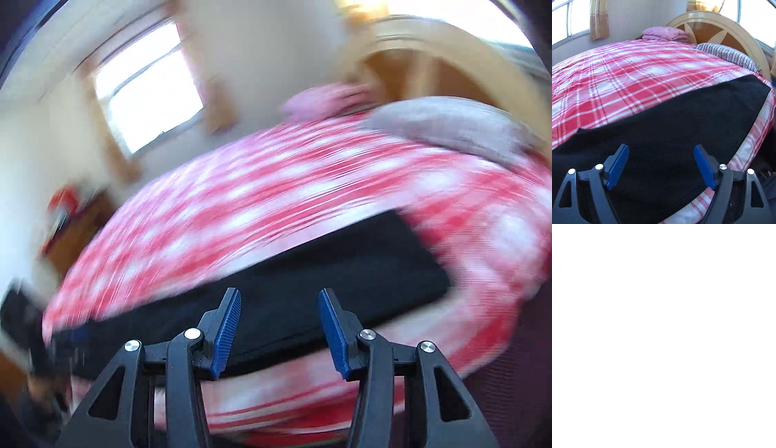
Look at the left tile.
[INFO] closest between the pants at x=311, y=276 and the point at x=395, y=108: the pants at x=311, y=276
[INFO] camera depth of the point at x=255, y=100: 1.926 m
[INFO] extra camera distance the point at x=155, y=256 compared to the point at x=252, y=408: 0.320 m
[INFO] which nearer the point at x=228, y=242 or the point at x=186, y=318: the point at x=186, y=318
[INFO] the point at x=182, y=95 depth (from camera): 1.809 m
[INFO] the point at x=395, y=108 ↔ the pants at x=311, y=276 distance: 0.671 m
